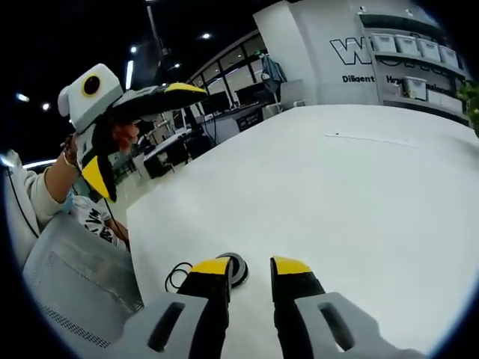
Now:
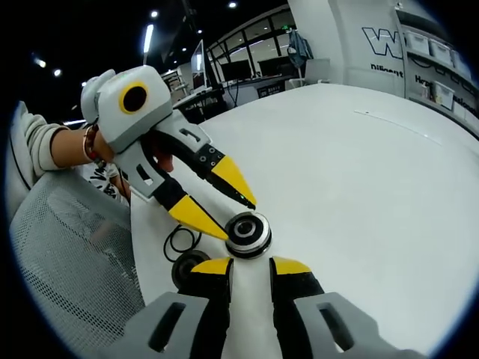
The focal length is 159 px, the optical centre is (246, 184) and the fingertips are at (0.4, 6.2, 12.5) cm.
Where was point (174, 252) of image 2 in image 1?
[174, 288]
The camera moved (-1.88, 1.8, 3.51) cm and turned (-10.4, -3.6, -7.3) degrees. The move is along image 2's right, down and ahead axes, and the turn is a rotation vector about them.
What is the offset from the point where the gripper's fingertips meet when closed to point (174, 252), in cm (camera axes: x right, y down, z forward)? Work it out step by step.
Match in image 1: (174, 288)
Lens distortion: too large to triangulate
Depth by eye: about 15.1 cm
Right of the camera: about -7.9 cm
Down from the camera: about 7.5 cm
Offset = (right, down, depth) - fingertips = (-7.9, 7.5, 15.1) - (0.4, 6.2, 12.5) = (-8.3, 1.3, 2.6) cm
Between the fingers? no
